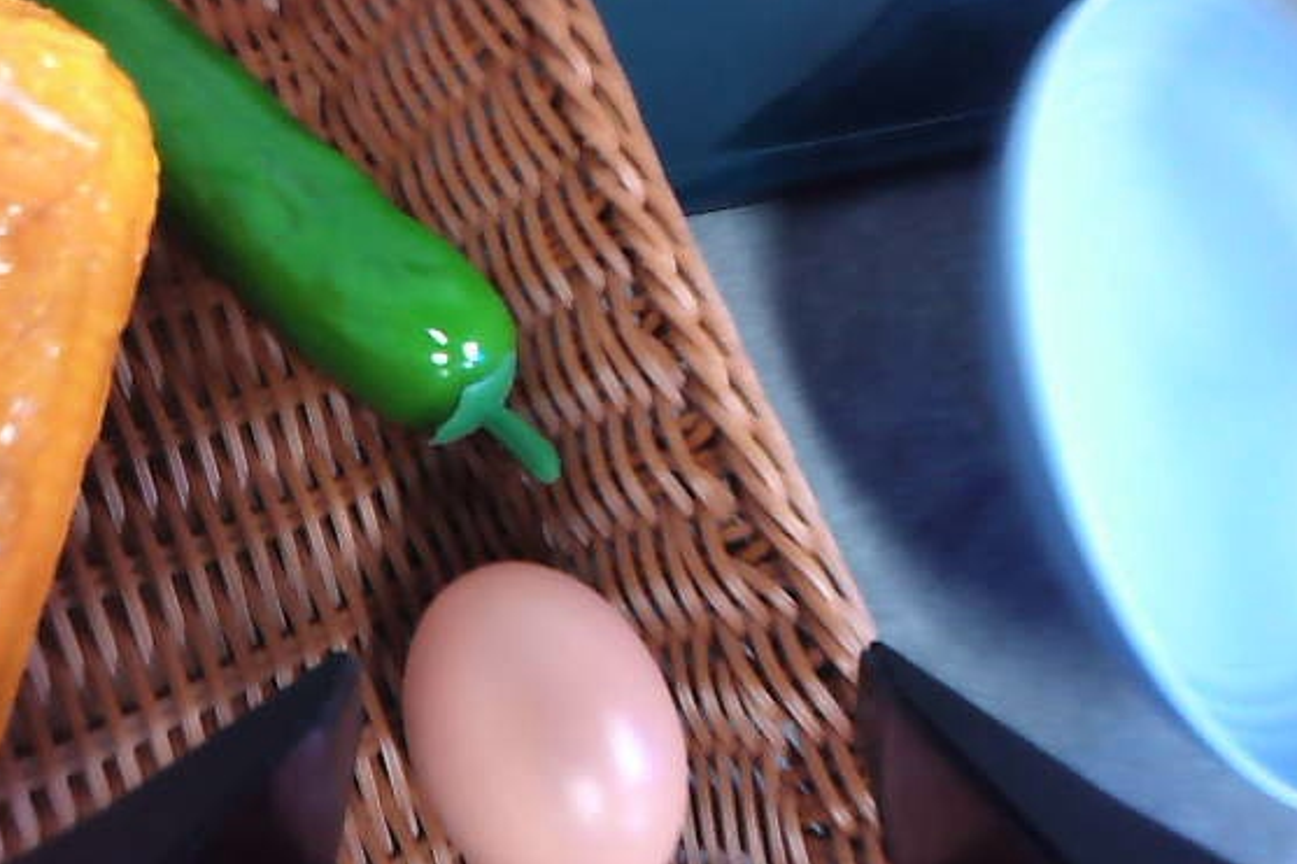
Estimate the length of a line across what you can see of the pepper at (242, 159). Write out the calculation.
Real span: about 2.7 cm
Edge pixels: (182, 225), (287, 112)
Span in pixels = sqrt((287 - 182)^2 + (225 - 112)^2) = 154 px
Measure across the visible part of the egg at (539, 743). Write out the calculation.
Real span: about 4.3 cm
Edge pixels: (431, 809), (659, 672)
Span in pixels = sqrt((659 - 431)^2 + (809 - 672)^2) = 266 px
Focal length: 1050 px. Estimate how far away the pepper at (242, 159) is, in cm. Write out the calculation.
Depth = focal length * real span / span in pixels = 1050 * 2.7 / 154 = 18.4 cm
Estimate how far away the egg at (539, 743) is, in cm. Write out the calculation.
Depth = focal length * real span / span in pixels = 1050 * 4.3 / 266 = 17.0 cm
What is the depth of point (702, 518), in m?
0.186
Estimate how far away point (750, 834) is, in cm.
19.1
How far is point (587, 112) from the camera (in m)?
0.183
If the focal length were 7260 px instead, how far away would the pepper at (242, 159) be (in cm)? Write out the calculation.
Depth = focal length * real span / span in pixels = 7260 * 2.7 / 154 = 127.3 cm
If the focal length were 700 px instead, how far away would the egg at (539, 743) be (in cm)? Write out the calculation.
Depth = focal length * real span / span in pixels = 700 * 4.3 / 266 = 11.3 cm
